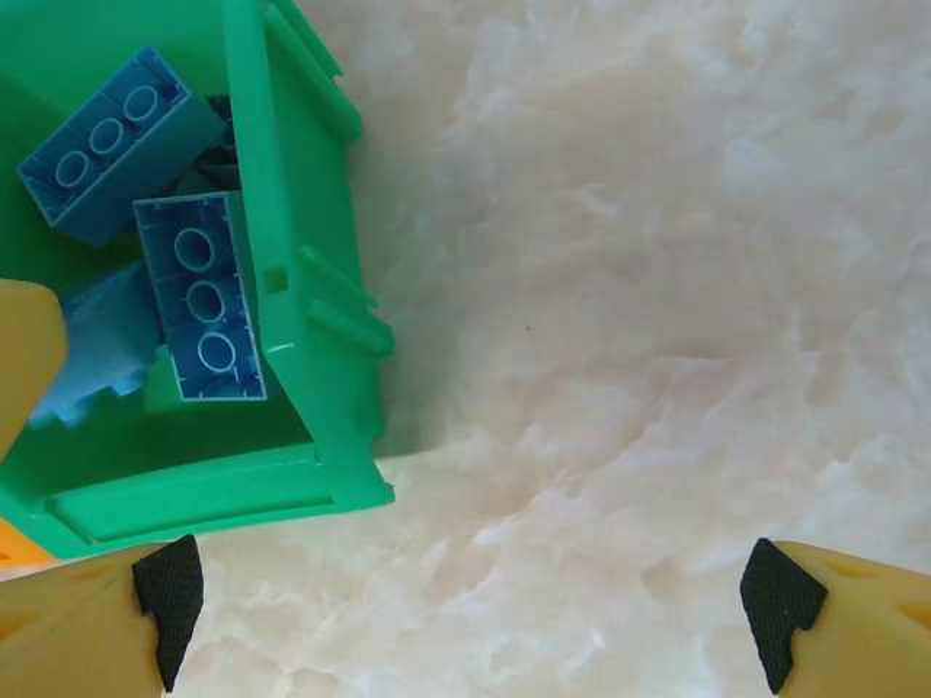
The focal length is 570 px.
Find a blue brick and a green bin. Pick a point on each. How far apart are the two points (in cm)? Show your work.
Blue brick: pixel (127, 144), depth ≈ 18.8 cm
Green bin: pixel (259, 473), depth ≈ 16.7 cm
Difference across the image ≈ 11.7 cm
Depth difference = 18.8 − 16.7 = 2.1 cm
Total distance = √(difference across the image² + depth difference²) = √(11.7² + 2.1²) = 11.9 cm
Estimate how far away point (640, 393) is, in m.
0.185
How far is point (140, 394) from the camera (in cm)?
22.9
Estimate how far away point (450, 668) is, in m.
0.185
